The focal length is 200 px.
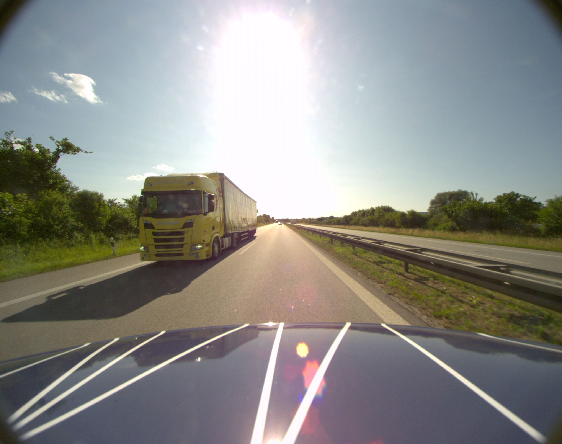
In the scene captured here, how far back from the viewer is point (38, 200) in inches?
517

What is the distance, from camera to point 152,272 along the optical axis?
6937 mm

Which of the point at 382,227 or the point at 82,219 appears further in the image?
the point at 382,227

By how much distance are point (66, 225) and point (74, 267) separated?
18.0 feet

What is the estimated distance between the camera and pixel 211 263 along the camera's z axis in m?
8.20

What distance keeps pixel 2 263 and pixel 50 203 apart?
14.6ft

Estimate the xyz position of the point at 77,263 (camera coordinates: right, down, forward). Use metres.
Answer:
(-8.96, 1.73, 8.65)

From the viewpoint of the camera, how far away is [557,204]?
703 inches

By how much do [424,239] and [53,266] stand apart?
24941 millimetres

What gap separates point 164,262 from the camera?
7.23 metres

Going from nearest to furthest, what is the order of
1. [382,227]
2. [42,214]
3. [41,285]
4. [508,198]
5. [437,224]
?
[41,285] → [42,214] → [437,224] → [382,227] → [508,198]

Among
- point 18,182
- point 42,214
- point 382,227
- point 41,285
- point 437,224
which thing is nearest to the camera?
point 41,285

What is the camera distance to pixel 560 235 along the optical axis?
17654 millimetres

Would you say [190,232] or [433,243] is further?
[433,243]

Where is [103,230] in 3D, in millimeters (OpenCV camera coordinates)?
(-12562, 459, 13920)

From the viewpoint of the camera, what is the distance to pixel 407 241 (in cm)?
1657

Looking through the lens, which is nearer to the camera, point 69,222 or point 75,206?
point 69,222

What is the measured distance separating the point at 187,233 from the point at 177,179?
9.46 ft

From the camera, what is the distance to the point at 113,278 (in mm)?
6421

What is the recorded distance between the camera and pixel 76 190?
610 inches

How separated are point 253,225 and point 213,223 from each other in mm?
11641

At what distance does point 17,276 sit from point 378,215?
57289mm

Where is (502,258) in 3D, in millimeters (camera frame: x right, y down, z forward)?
(9743, 1541, 8735)
